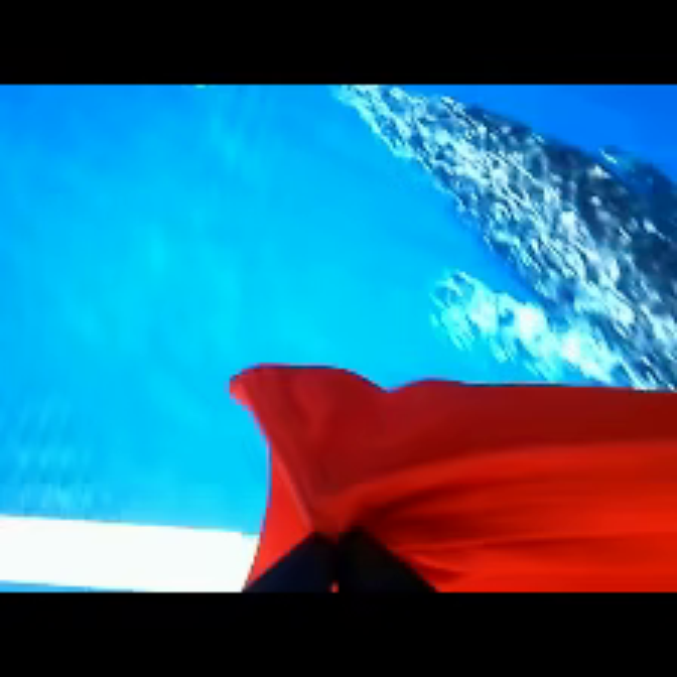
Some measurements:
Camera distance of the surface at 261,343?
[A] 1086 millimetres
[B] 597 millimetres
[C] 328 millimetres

[C]

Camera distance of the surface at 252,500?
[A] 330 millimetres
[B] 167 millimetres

[A]

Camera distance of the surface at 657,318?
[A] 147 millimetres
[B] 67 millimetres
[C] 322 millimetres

[C]

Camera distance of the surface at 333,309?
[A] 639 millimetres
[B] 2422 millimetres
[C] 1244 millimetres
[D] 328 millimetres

[D]

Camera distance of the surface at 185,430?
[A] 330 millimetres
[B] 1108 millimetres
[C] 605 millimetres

[A]

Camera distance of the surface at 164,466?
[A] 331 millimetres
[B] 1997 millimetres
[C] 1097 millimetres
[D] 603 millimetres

[A]

